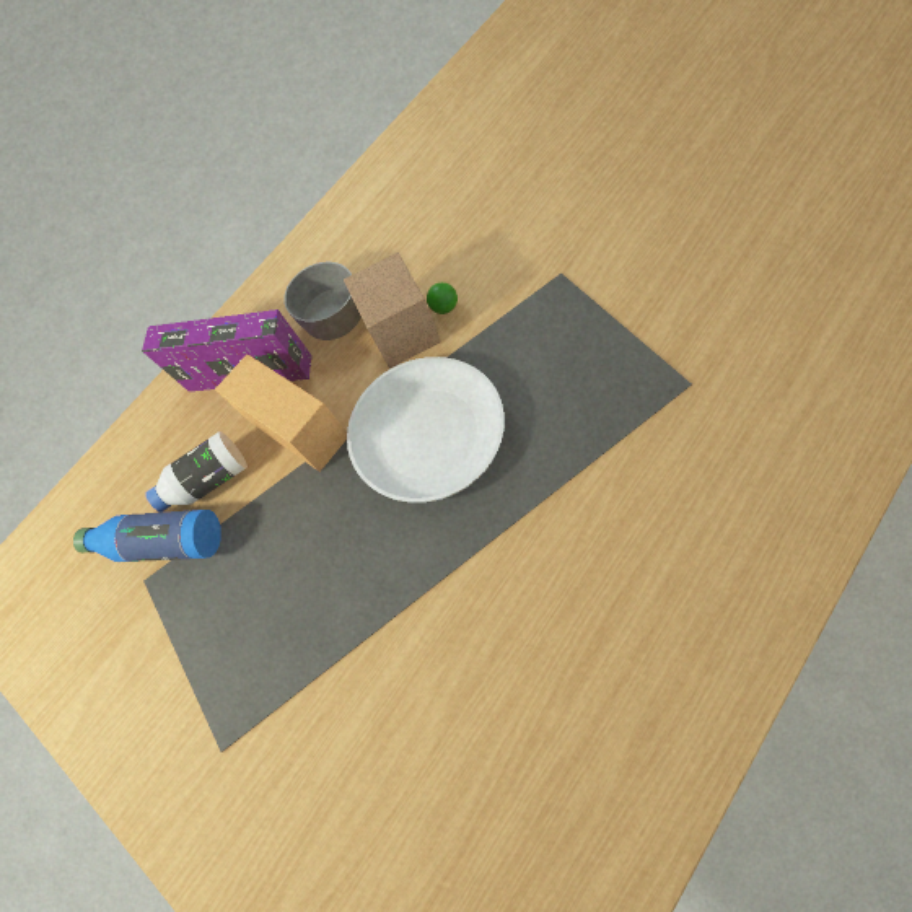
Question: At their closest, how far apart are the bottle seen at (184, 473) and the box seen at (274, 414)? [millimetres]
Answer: 32 millimeters

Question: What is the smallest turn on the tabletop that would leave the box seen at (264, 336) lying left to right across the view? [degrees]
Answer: 0°

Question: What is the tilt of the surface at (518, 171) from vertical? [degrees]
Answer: 90°

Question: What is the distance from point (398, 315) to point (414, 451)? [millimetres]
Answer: 158 millimeters

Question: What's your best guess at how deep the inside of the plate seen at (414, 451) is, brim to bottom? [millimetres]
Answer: 21 millimeters

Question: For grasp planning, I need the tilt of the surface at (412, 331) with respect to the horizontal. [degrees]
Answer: 90°

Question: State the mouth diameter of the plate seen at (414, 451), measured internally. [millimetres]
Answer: 177 millimeters

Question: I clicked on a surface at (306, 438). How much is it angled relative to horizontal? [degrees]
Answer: 89°

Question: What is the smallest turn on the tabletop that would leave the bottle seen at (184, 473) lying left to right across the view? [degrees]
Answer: 33°

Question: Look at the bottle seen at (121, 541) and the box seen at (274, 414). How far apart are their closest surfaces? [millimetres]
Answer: 110 millimeters

